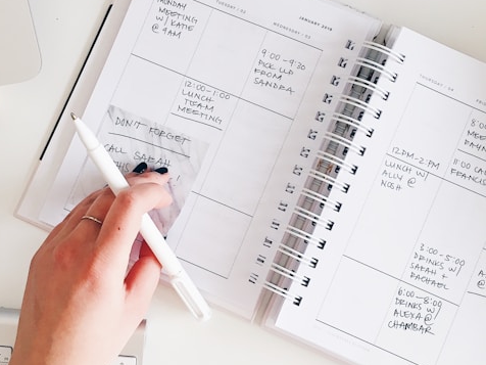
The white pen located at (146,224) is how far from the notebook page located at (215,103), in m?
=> Approximately 0.098 m
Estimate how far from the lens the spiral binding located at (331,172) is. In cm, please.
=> Approximately 71.4 cm
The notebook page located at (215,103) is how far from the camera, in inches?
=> Approximately 28.5 in
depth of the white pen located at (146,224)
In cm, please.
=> Approximately 68.1 cm
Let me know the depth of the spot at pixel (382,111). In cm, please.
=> Approximately 71.2 cm
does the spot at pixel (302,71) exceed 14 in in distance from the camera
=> Yep
